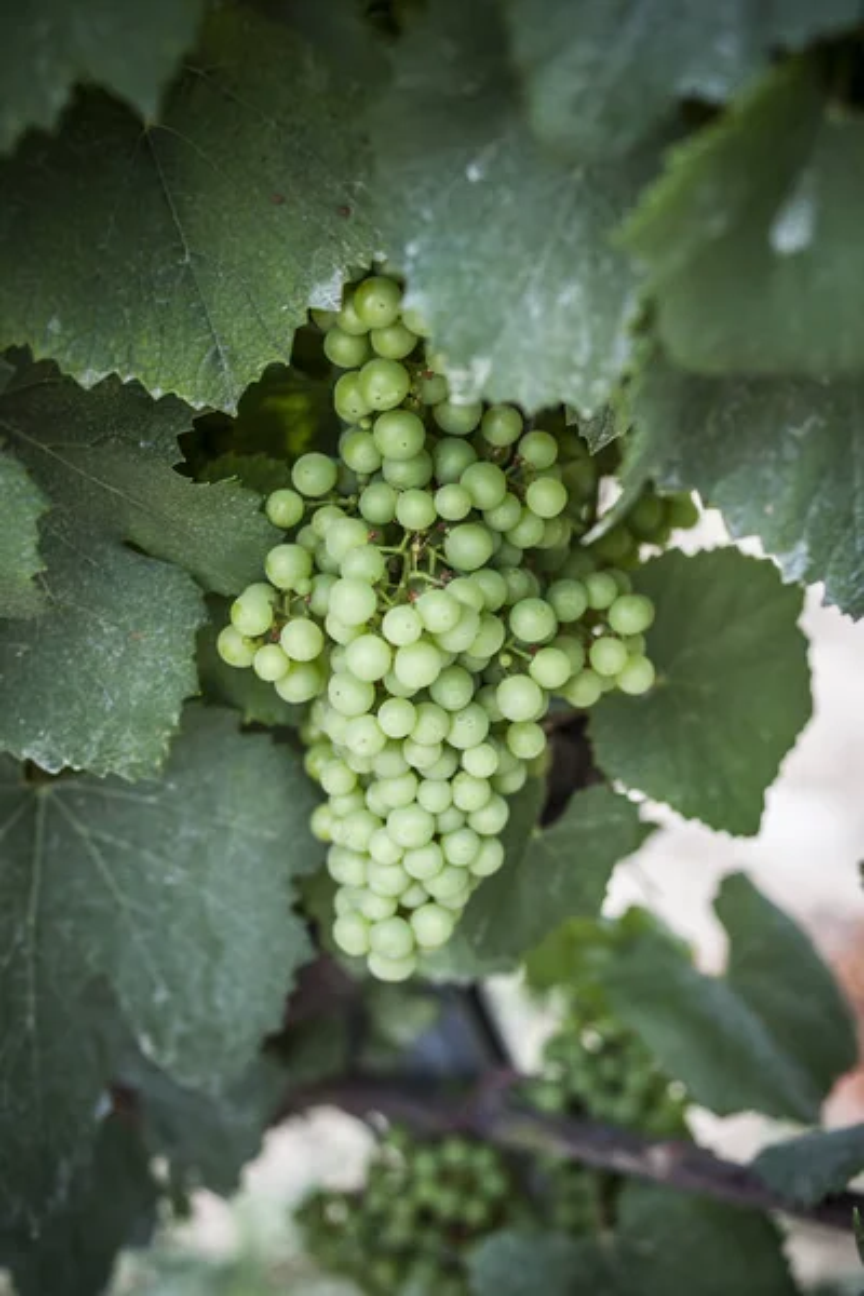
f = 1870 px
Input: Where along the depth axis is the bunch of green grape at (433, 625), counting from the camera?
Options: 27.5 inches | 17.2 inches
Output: 17.2 inches
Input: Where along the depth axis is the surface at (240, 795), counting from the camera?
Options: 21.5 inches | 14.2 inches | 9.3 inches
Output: 21.5 inches
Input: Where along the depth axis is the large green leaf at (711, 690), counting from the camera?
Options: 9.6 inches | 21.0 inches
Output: 21.0 inches
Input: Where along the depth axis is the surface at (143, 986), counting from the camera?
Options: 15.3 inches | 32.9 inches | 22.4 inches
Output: 22.4 inches
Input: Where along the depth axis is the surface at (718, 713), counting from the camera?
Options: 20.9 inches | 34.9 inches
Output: 20.9 inches
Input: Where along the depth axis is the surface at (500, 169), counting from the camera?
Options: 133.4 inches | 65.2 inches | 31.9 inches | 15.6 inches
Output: 15.6 inches
